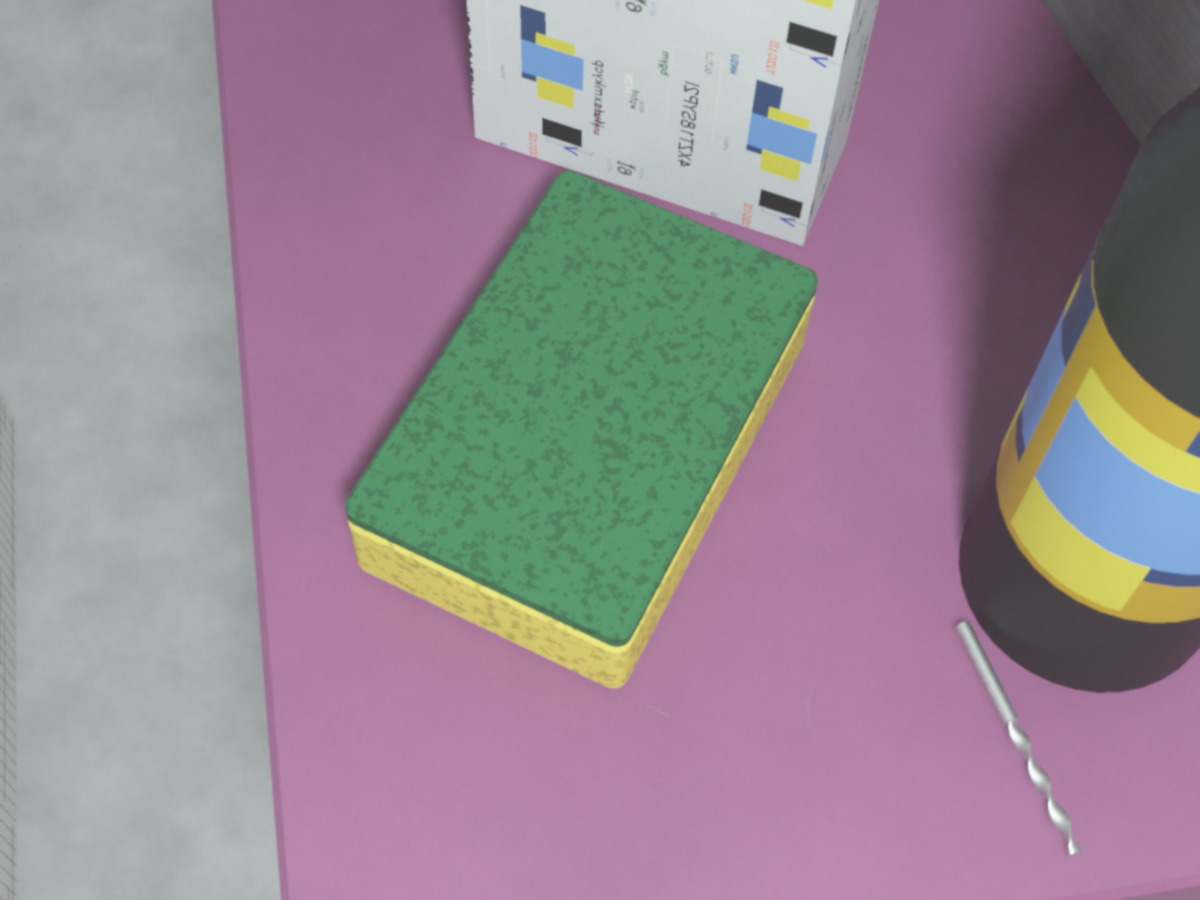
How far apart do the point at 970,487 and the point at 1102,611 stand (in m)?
0.066

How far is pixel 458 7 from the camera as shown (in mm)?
484

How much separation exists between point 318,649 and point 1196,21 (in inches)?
10.35

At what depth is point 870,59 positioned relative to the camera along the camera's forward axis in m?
0.478

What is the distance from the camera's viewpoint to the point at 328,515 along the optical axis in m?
0.405

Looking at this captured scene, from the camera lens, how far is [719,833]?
1.214 feet

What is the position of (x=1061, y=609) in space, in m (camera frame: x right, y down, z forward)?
(0.097, 0.034, 0.361)

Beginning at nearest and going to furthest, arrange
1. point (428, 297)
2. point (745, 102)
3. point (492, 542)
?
point (492, 542) → point (745, 102) → point (428, 297)

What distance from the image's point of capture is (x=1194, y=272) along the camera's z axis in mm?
270

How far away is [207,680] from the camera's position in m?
1.088

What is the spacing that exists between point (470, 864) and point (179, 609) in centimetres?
78.5

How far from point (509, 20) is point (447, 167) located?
0.053 meters

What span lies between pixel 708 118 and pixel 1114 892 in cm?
20.1

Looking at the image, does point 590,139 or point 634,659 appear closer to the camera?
point 634,659

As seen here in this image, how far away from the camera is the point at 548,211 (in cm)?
41.2

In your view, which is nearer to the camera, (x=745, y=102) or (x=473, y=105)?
(x=745, y=102)

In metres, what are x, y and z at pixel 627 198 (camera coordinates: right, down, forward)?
(0.007, -0.061, 0.415)

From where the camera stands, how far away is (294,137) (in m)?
0.460

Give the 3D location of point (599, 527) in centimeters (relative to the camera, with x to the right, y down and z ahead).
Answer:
(0.0, 1.7, 37.1)

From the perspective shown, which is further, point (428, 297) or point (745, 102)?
point (428, 297)

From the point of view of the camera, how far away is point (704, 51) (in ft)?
1.309

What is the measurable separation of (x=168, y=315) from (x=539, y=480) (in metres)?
0.901

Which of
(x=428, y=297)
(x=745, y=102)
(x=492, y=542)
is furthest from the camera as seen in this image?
(x=428, y=297)
